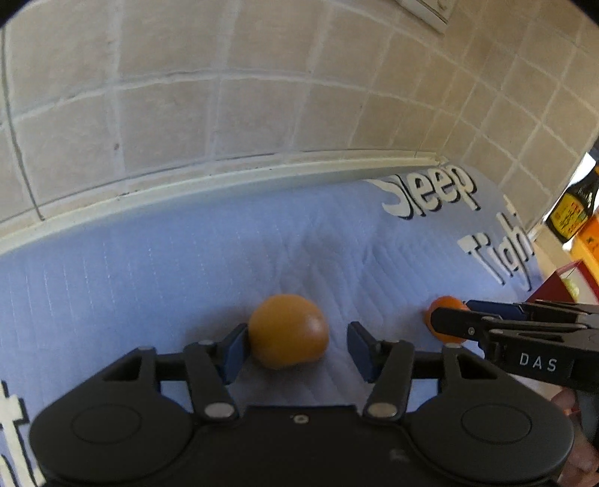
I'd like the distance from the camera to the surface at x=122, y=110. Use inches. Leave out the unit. 5.2
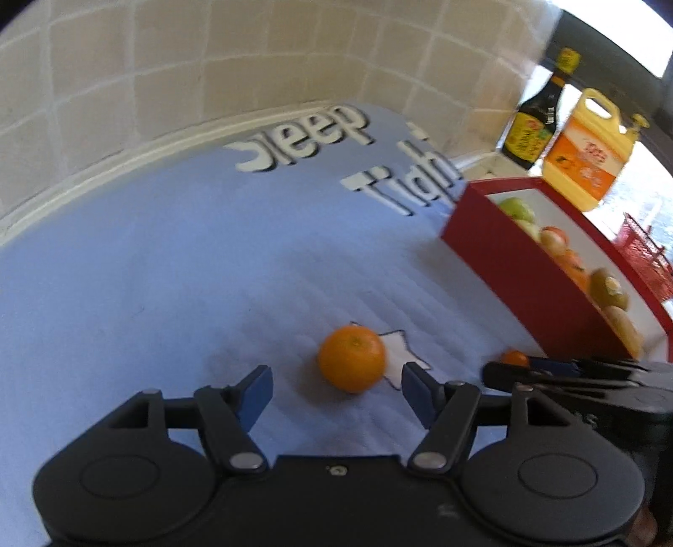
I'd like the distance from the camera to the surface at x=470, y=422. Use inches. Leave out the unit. 2.9
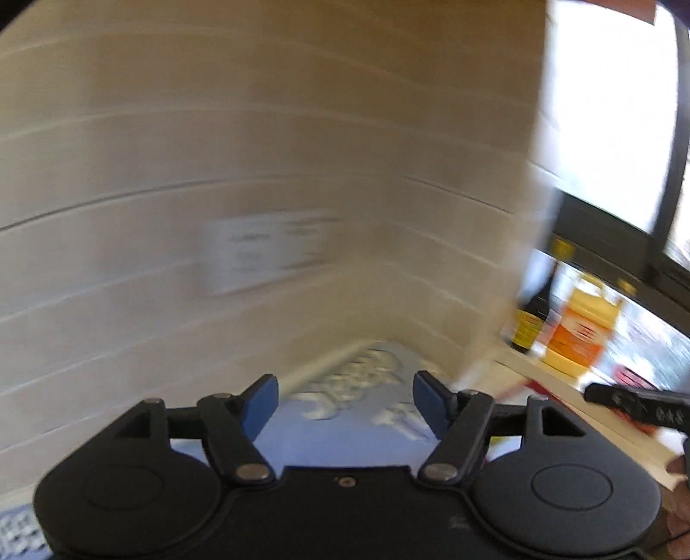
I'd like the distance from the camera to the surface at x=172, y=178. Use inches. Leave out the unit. 9.5
